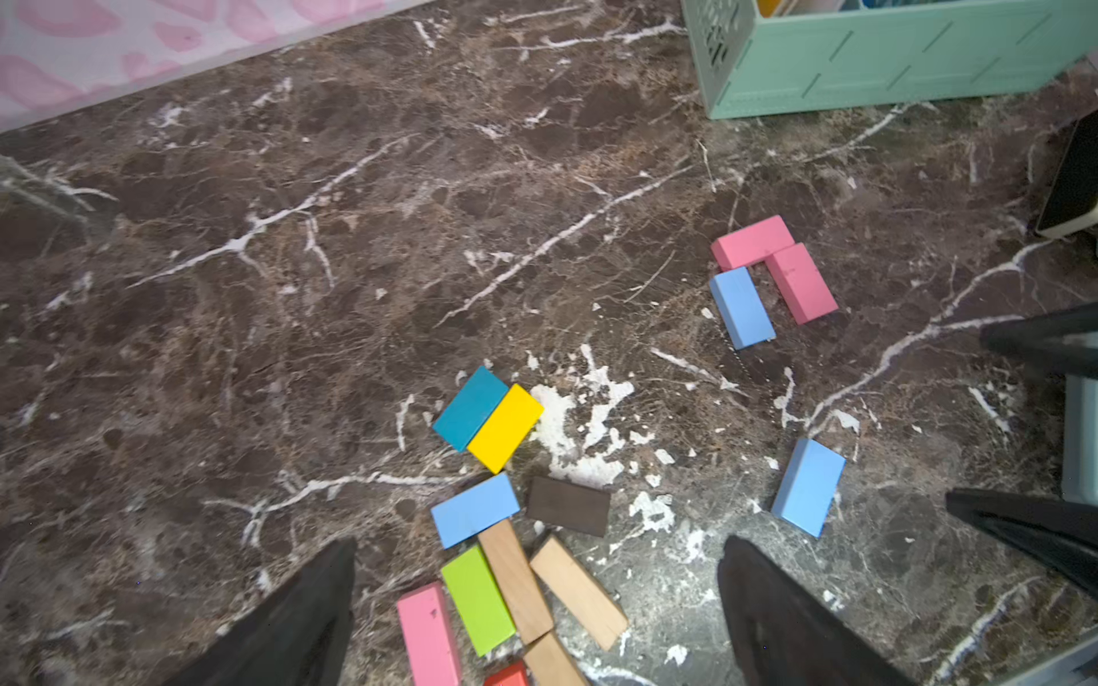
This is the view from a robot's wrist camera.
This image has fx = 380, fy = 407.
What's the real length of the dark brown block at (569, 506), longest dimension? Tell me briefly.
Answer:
6.2cm.
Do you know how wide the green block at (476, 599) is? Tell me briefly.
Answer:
Best guess: 3.2cm.
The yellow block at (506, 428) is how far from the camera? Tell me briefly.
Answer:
Estimated at 29.8cm.
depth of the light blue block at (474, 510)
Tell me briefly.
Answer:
It's about 28.4cm away.
